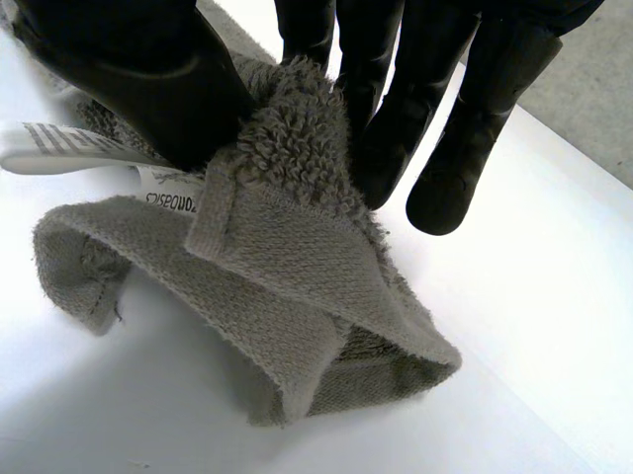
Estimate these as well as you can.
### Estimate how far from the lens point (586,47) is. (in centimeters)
The camera is 54.2 cm from point (586,47).

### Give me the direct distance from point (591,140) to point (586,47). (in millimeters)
131 mm

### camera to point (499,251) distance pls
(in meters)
That's 0.276 m.

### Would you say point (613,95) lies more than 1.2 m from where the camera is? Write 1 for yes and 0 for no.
0

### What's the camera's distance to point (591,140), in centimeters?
Point (591,140) sits about 57.5 cm away.

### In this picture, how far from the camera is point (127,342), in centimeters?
Roughly 14.0 cm from the viewpoint.

